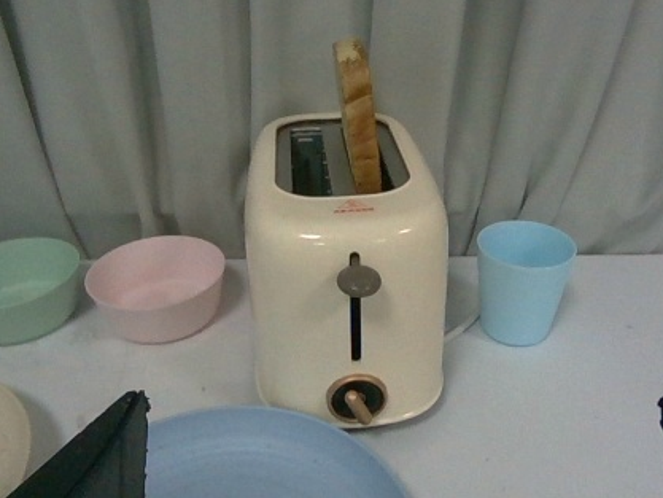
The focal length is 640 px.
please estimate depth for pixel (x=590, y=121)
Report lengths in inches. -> The z-distance from the camera to pixel (x=590, y=121) is 21 in.
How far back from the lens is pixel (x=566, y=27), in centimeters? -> Pixel (x=566, y=27) lies at roughly 49 cm from the camera.
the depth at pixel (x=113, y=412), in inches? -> The camera is separated from pixel (x=113, y=412) by 4 in.
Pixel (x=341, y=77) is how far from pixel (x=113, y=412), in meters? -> The actual distance between pixel (x=113, y=412) and pixel (x=341, y=77) is close to 0.36 m.
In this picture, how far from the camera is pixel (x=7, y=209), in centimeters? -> From the viewpoint of this photo, pixel (x=7, y=209) is 59 cm away.
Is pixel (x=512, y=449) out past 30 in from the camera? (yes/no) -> No
